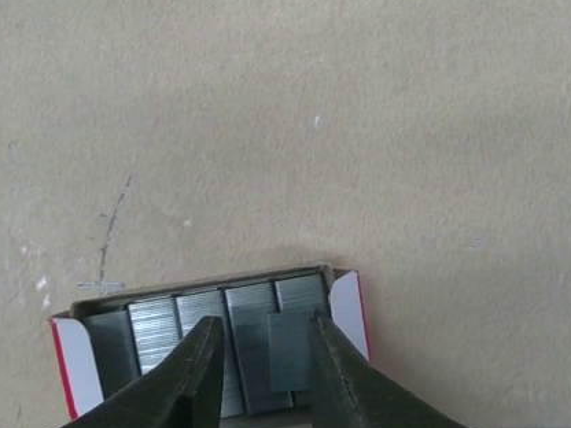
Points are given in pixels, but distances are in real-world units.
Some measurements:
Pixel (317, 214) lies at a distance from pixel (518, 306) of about 62mm.
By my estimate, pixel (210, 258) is 164mm from the camera.
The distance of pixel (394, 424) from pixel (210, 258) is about 93mm.
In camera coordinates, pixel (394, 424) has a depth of 80mm.
